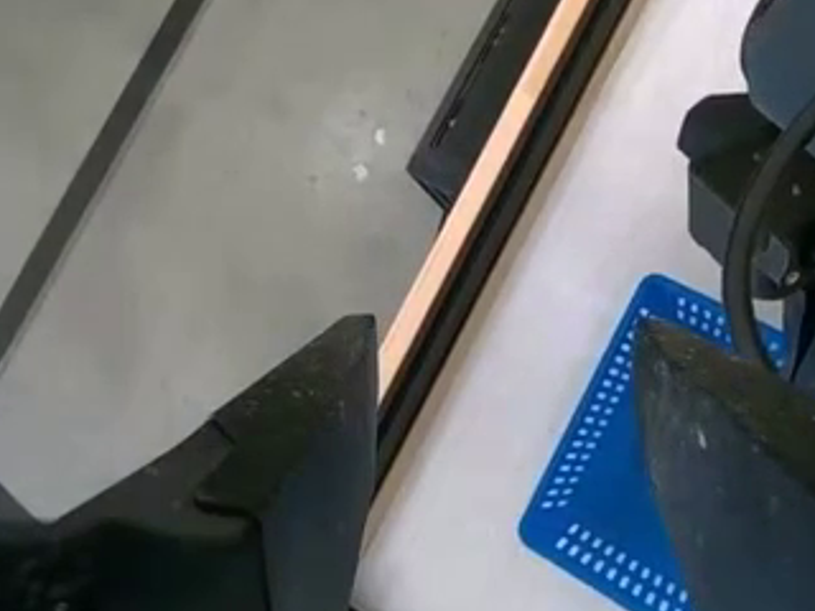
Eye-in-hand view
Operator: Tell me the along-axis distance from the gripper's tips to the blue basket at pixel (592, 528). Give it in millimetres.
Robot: About 267 millimetres
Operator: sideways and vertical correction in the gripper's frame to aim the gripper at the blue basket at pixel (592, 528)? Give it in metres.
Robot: 0.076 metres to the right and 0.262 metres down
